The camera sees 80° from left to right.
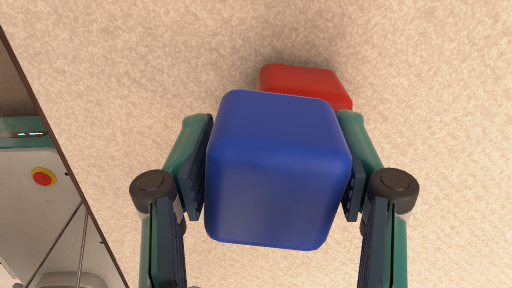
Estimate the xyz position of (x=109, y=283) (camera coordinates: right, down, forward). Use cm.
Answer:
(-38.4, 36.6, 80.1)

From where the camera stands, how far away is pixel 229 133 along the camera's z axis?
0.325 ft

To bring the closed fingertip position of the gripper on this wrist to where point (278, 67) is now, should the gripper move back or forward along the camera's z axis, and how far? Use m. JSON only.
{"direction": "forward", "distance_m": 0.042}

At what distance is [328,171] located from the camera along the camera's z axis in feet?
0.319

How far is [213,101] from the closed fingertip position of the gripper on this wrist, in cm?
8.4

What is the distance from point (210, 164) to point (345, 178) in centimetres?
4.4

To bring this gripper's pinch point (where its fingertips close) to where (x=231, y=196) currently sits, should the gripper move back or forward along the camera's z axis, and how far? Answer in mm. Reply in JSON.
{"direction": "back", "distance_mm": 33}

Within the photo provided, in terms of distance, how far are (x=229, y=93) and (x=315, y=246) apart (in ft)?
0.228

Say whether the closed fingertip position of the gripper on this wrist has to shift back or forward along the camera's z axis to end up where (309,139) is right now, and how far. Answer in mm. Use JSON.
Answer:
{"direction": "back", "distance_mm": 35}

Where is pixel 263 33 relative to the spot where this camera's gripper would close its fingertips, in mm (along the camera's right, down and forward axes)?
(-2, -68, 45)

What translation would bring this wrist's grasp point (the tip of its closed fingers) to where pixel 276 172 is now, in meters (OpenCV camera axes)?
(0.000, 0.007, -0.039)

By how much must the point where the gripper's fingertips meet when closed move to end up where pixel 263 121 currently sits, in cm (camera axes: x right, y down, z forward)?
(-0.4, -1.0, -2.9)

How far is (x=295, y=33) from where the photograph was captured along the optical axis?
0.596ft

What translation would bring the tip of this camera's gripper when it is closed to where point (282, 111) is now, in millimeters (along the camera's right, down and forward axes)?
(3, -15, -20)

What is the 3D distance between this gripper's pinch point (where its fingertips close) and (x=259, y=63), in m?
0.076

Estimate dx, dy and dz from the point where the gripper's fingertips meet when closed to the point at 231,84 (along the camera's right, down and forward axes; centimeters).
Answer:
(-2.3, -4.1, 6.3)

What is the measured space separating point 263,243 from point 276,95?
5.9cm

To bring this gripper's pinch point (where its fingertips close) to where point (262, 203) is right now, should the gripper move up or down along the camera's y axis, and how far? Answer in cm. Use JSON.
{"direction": "down", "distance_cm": 1.8}

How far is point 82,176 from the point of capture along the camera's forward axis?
0.790 feet

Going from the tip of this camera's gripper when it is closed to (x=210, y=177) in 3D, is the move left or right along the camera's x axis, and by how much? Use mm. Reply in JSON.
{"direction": "left", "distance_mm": 22}
